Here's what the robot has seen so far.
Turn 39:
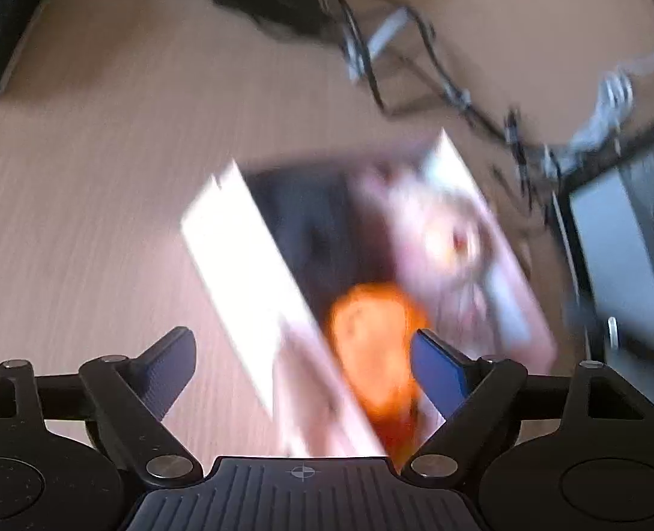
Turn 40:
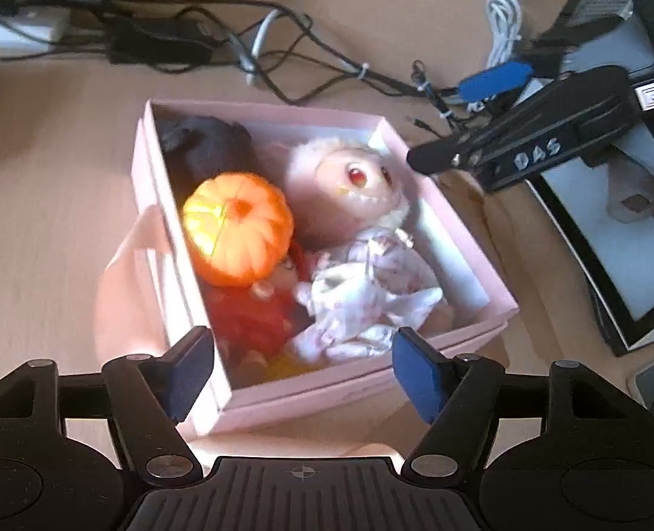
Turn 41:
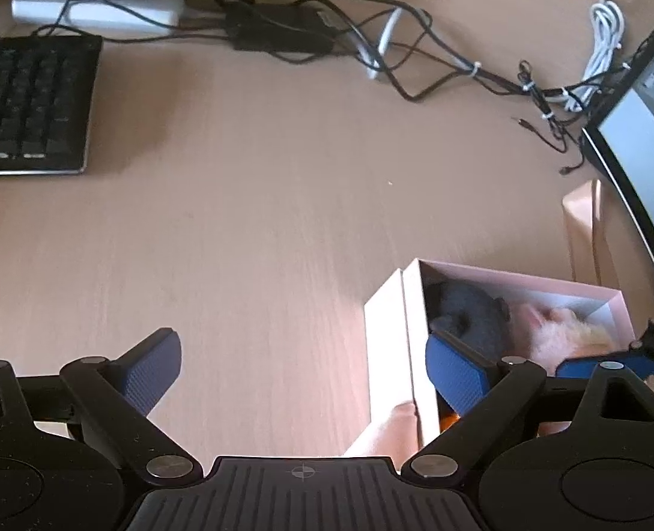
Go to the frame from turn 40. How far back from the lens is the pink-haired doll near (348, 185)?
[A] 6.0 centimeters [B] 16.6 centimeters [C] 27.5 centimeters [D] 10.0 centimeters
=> [C]
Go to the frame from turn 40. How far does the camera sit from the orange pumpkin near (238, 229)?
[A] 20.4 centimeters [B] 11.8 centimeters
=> [A]
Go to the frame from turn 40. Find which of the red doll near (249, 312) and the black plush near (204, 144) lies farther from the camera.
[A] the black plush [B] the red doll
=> [A]
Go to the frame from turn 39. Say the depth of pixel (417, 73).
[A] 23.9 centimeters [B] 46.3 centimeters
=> [B]
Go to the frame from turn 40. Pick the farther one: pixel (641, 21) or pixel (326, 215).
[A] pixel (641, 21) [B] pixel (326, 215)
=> [B]
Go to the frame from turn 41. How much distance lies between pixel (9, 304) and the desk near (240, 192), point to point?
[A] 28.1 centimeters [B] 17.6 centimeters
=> [B]
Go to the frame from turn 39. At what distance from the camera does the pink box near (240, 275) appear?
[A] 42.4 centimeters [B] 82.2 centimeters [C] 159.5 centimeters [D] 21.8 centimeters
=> [D]
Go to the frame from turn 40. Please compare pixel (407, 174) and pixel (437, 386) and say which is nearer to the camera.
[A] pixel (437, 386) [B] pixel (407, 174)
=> [A]
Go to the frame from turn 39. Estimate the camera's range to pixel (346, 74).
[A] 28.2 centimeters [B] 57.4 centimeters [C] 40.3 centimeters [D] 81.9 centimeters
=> [C]
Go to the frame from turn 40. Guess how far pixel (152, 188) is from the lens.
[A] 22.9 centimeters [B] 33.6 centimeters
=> [A]
